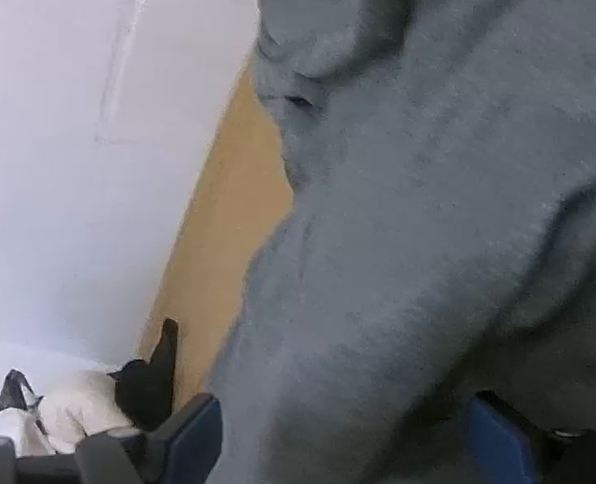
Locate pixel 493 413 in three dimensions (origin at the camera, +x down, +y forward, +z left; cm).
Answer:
(3.4, 11.3, -3.9)

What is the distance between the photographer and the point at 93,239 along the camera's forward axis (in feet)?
2.835

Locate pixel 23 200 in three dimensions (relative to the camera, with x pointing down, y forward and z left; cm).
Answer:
(-6.7, 80.4, 39.7)

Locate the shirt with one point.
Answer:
[576, 126]

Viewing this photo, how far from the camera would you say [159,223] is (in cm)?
85.2

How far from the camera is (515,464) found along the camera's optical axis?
0.312 ft

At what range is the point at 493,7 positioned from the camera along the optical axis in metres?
0.252

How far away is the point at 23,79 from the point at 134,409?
18.43 inches

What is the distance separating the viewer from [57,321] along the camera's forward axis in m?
0.981

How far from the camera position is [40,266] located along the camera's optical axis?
35.16 inches

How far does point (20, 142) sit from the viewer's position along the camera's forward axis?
0.737 meters

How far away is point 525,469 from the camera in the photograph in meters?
0.091

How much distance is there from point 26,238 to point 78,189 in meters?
0.138

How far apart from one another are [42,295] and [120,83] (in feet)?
1.375
